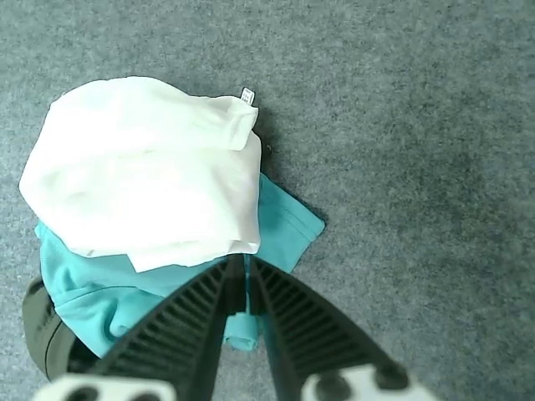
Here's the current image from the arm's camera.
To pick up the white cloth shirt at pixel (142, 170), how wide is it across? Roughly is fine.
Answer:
14 cm
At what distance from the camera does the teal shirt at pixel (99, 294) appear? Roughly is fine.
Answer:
25 cm
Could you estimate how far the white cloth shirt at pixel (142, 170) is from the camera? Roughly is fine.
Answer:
23 cm
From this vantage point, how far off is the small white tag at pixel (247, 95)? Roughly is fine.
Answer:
28 cm
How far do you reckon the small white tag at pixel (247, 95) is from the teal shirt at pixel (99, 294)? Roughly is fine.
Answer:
17 cm
